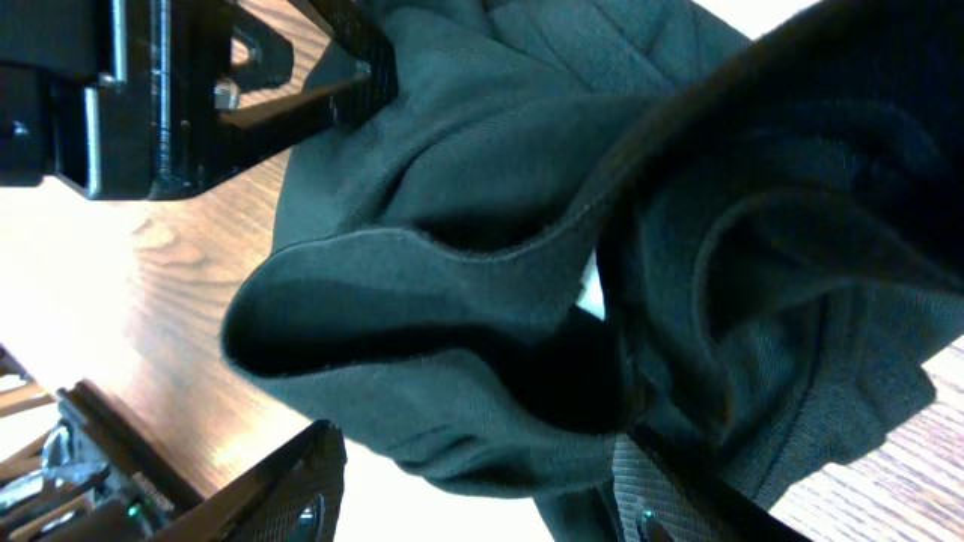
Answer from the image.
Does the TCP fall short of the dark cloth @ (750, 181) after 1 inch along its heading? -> Yes
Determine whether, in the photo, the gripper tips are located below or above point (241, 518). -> Above
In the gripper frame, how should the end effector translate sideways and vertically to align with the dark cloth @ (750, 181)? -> 7.3 centimeters right / 3.8 centimeters up
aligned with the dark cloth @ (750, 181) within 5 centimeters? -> No
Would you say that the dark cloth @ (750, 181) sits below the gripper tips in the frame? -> No
